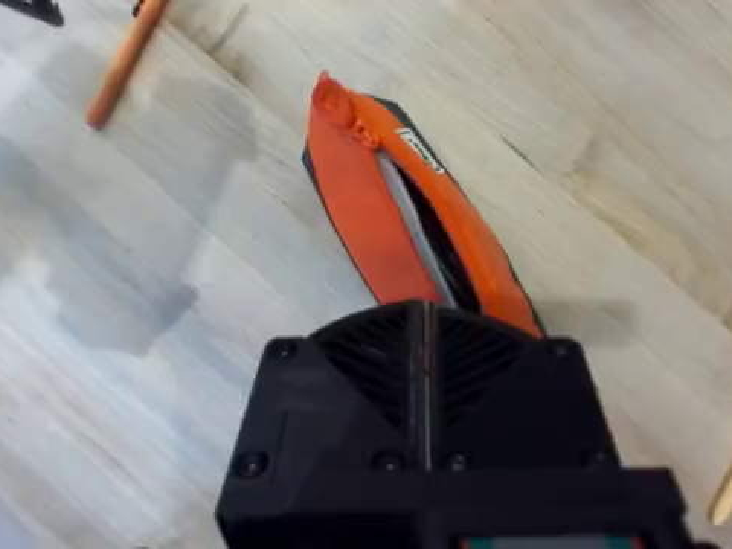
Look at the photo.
(1) Tell me how far into the scene pixel 377,278 sits, measured from the camera.
Solution: It's about 13.6 inches away.
(2) Checking: how far is pixel 244,343 from pixel 170,235?
Solution: About 3.6 inches, straight-line.
(3) Depth of pixel 647,38 from the viewer?
Solution: About 14.8 inches.
